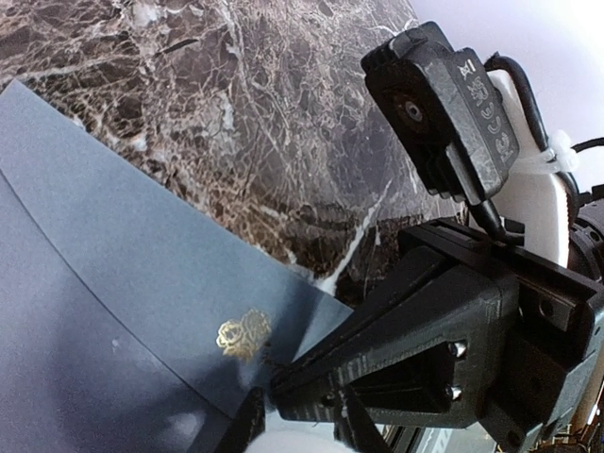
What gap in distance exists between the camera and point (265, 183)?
123 mm

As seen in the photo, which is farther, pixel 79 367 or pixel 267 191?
pixel 267 191

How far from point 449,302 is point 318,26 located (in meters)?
0.168

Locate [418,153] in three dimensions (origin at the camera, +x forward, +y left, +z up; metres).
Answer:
(0.099, -0.041, 0.024)

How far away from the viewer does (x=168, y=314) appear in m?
0.085

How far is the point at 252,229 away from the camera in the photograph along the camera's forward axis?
11.5cm

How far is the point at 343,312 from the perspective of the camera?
142 mm

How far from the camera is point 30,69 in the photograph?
0.062 m

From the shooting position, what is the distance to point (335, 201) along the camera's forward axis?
154mm

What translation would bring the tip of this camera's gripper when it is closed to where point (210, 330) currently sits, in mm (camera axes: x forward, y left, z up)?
(2, 28, 22)

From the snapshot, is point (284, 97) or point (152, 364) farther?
point (284, 97)

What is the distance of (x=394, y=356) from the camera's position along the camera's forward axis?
91mm

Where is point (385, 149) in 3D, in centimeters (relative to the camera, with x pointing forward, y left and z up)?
(20.3, -6.0, 5.1)

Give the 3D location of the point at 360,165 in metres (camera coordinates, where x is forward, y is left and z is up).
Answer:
(0.176, -0.037, 0.035)

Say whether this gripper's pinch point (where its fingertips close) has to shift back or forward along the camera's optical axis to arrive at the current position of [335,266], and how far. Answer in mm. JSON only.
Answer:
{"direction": "forward", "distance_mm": 55}

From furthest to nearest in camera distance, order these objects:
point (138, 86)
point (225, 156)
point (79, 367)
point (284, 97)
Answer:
point (284, 97), point (225, 156), point (138, 86), point (79, 367)

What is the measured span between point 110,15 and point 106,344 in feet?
0.338

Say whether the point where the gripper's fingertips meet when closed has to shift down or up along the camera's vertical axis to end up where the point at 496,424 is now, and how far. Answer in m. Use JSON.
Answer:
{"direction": "down", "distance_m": 0.018}

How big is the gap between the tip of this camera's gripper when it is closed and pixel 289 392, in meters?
0.007

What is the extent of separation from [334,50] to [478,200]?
0.141m

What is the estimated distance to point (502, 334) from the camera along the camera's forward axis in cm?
8.7

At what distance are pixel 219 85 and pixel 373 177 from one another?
0.107 meters

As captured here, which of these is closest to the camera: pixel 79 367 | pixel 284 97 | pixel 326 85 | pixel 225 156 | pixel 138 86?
pixel 79 367

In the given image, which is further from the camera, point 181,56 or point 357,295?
point 357,295

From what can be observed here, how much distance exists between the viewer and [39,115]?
64 millimetres

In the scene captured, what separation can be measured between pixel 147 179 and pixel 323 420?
0.099 m
